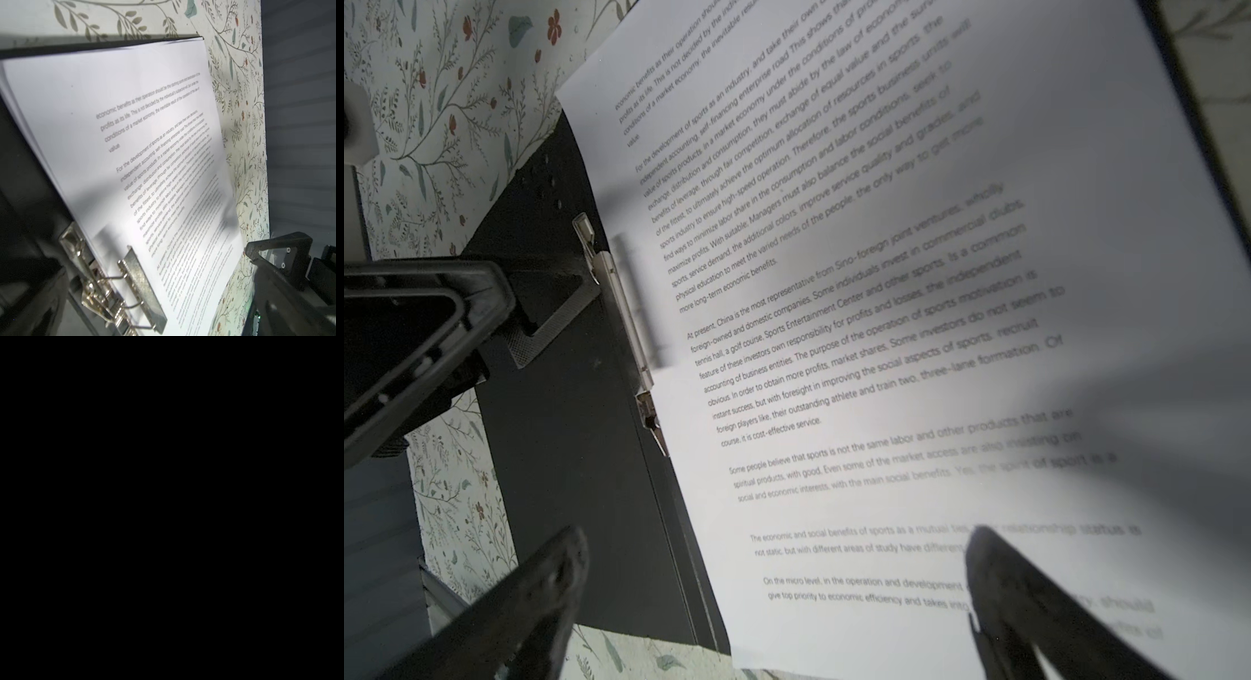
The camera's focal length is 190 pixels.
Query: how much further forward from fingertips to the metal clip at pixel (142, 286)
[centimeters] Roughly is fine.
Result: 3 centimetres.
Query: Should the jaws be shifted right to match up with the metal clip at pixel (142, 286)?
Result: Nope.
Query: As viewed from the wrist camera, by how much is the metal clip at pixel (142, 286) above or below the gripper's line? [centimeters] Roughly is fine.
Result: Down by 5 centimetres.
